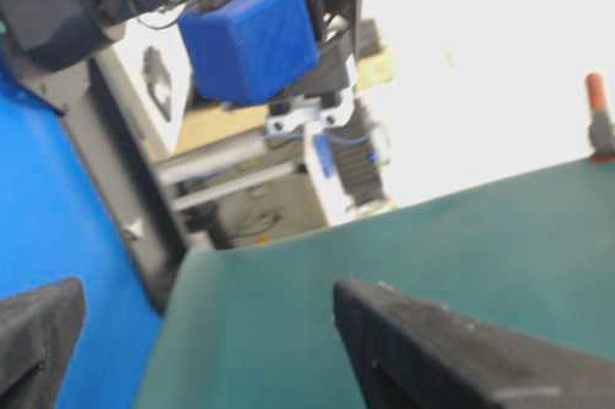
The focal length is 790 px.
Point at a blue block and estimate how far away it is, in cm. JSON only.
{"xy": [252, 47], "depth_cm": 32.2}
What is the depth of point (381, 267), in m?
0.877
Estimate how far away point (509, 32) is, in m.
2.762
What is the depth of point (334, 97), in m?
0.418
